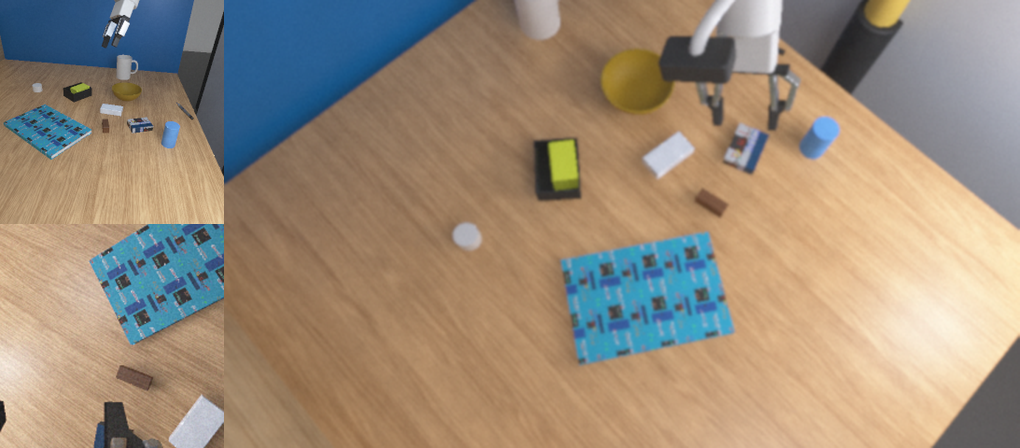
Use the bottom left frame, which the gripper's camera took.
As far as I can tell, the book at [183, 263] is 15.5 inches from the camera.
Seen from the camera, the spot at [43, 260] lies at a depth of 18.8 inches.
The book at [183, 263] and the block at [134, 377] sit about 7.6 inches from each other.
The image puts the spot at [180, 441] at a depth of 14.5 inches.
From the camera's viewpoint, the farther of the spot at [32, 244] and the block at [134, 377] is the spot at [32, 244].
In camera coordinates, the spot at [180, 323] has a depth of 15.8 inches.
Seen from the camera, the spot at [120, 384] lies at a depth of 16.5 inches.
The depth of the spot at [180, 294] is 15.4 inches.
